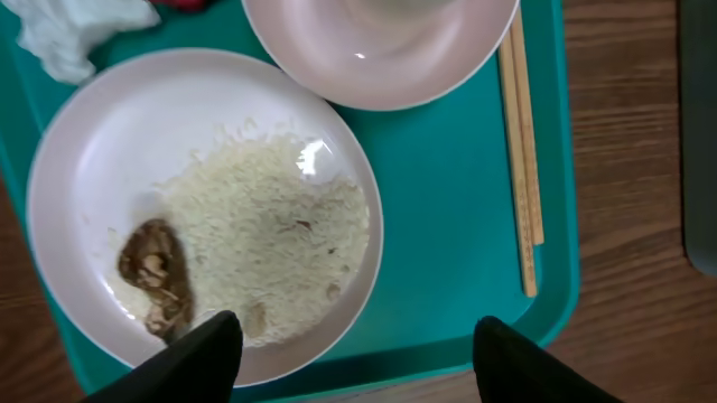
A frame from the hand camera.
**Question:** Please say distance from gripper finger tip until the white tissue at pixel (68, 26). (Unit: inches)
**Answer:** 8.0 inches

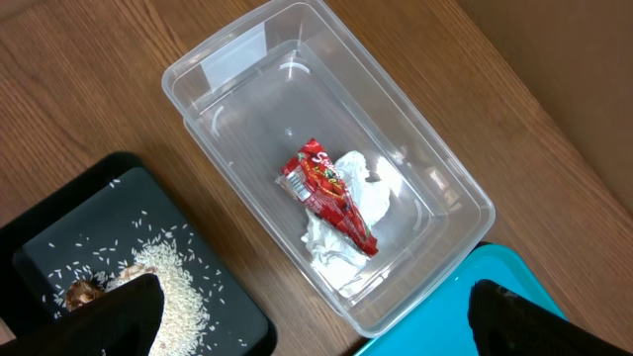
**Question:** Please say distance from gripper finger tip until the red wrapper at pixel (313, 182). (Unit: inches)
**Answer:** 9.7 inches

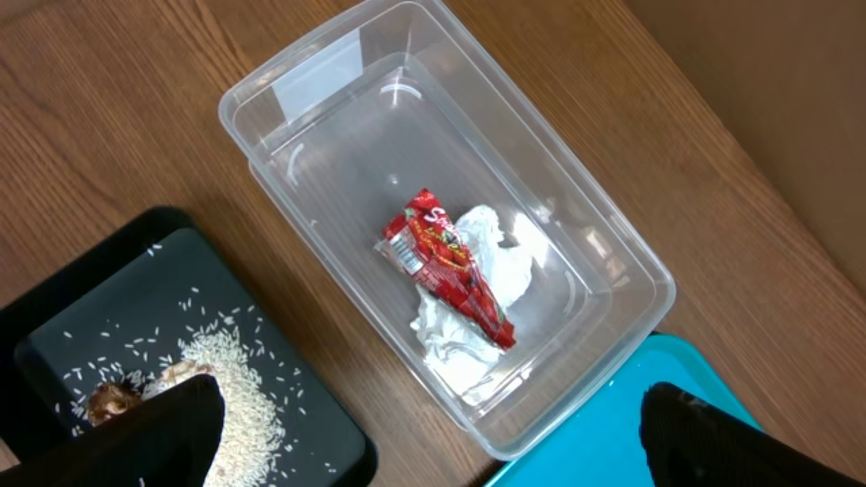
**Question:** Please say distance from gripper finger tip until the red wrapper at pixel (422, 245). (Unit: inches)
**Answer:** 9.6 inches

